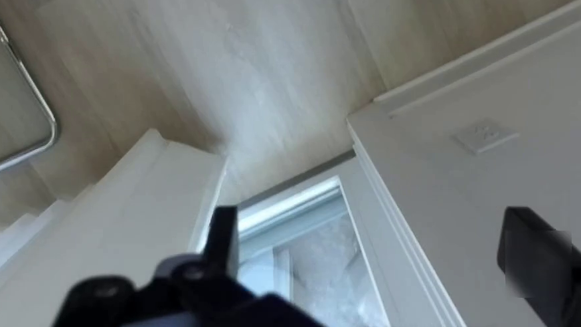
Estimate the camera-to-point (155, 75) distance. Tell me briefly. Around 115.1 centimetres.
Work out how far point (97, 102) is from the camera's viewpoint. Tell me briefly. 117.1 centimetres from the camera.
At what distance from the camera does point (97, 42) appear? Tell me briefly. Somewhere near 112.5 centimetres.
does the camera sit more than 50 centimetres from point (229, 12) Yes
